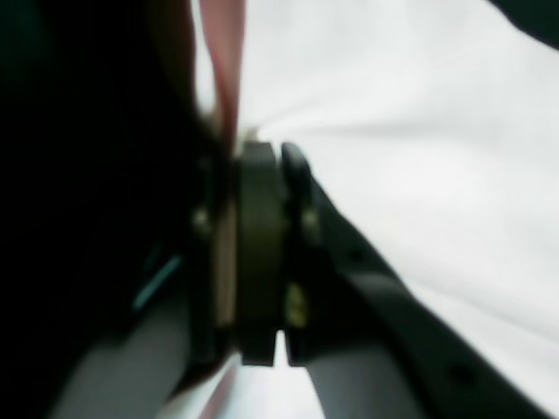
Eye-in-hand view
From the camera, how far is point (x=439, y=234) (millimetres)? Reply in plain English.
About 179 millimetres.
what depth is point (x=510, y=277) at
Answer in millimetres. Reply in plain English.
About 186 millimetres.
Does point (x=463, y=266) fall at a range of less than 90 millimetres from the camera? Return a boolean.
False
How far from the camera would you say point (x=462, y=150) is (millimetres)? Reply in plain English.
About 183 millimetres.
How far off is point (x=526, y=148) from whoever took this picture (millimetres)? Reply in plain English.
It's roughly 189 millimetres from the lens.
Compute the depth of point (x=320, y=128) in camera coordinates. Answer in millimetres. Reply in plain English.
179 millimetres from the camera.
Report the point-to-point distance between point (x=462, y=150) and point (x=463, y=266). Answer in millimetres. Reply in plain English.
Around 39 millimetres, point to point.
